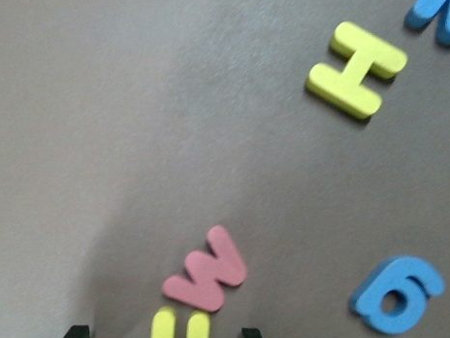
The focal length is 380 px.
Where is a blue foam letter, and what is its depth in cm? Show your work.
Position in the image: (405, 276)
Edges: (370, 325), (426, 261)
Apparent size = sqrt((426 - 370)^2 + (325 - 261)^2) = 85 px
True size: about 3.4 cm
Distance from the camera = focal length * true size / apparent size = 380 * 3.4 / 85 = 15.2 cm
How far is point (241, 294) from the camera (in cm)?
16.1
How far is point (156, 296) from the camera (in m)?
0.16
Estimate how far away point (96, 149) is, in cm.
16.6
